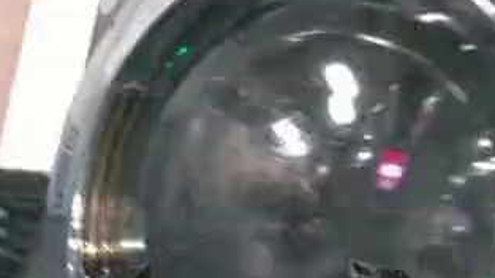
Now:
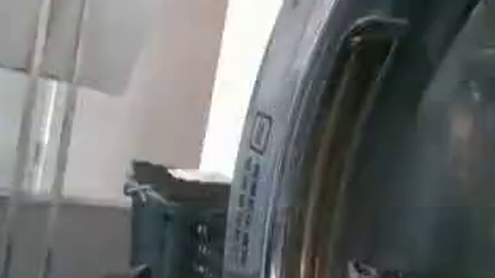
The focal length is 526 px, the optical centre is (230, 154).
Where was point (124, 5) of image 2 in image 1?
out of view
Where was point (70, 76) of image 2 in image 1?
out of view
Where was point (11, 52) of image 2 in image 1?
out of view
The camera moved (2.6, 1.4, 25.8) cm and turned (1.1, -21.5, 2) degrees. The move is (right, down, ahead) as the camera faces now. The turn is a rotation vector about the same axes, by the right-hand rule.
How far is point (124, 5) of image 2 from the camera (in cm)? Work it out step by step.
Match in image 1: out of view, so can't triangulate
Depth: about 147.1 cm
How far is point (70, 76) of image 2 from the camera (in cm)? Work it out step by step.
Match in image 1: out of view, so can't triangulate
Depth: about 141.7 cm
